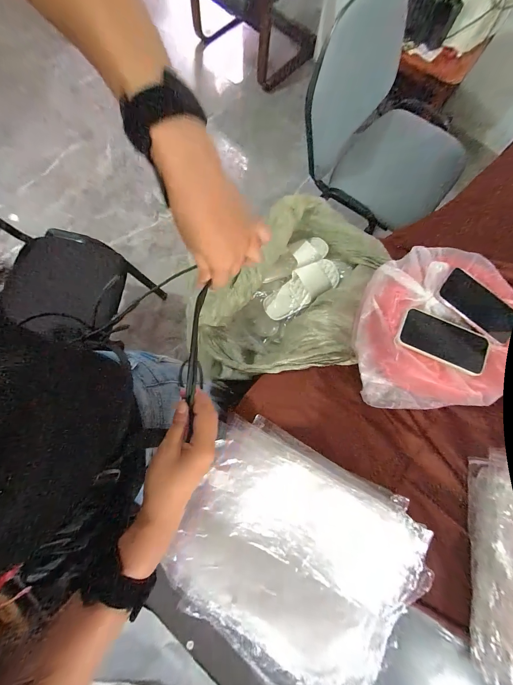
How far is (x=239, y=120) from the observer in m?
1.603

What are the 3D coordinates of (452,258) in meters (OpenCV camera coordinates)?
(0.384, -0.163, 0.517)

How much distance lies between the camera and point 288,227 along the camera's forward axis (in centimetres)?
72.6

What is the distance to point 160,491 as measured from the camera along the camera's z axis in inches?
9.60

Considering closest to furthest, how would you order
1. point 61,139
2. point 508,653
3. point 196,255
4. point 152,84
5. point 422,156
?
point 152,84 → point 196,255 → point 508,653 → point 422,156 → point 61,139

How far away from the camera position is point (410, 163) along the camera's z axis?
3.503 feet

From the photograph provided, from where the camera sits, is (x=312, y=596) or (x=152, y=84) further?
(x=312, y=596)

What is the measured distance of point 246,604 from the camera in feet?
1.478

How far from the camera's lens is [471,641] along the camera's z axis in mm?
440

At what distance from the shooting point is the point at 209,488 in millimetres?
515

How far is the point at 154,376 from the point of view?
0.361 metres

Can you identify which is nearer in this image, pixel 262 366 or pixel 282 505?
pixel 282 505

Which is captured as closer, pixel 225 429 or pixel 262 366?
pixel 225 429

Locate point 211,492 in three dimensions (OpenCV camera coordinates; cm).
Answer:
(-9.1, 30.6, 51.5)

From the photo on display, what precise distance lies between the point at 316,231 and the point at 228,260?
0.596 meters

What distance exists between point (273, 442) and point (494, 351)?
1.444 feet

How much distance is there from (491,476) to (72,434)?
0.725 m

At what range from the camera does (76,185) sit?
136.2 centimetres

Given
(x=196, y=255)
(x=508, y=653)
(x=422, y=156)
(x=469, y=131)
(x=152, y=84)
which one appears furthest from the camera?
(x=469, y=131)

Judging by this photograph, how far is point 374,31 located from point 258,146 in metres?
0.730

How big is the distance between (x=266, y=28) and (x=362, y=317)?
162.2cm

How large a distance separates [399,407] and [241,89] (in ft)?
6.179

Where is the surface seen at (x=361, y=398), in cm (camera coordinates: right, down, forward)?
(23.5, 12.7, 58.1)
